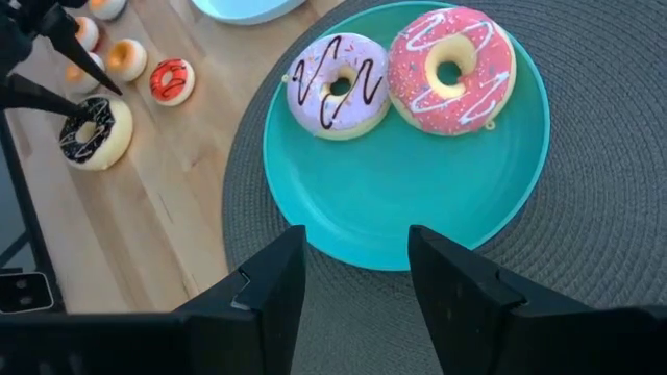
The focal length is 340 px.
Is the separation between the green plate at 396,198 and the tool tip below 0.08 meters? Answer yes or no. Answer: no
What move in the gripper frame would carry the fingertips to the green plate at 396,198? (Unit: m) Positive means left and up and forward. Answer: -0.035, -0.039, +0.134
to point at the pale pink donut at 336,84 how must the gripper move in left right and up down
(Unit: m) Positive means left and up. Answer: +0.008, +0.036
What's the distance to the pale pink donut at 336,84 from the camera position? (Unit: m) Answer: 0.272
